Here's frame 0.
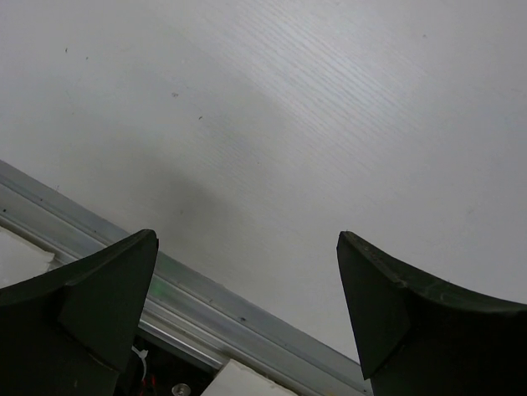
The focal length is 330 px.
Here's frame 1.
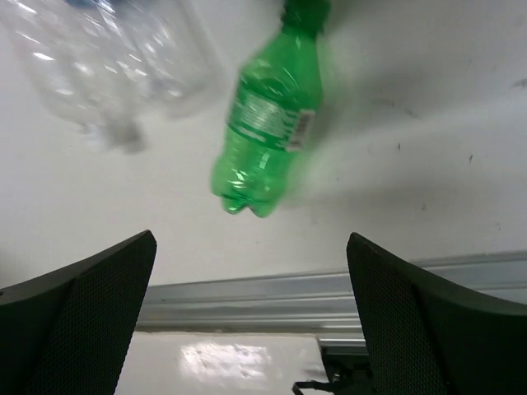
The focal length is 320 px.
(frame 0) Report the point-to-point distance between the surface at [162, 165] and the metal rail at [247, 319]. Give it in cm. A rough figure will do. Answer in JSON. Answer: {"result_cm": 18}
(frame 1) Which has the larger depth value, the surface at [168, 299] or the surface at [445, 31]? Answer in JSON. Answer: {"result": "surface at [168, 299]"}
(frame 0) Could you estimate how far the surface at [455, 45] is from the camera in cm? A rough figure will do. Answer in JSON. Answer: {"result_cm": 28}
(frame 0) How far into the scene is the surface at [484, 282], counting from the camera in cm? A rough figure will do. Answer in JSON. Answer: {"result_cm": 35}
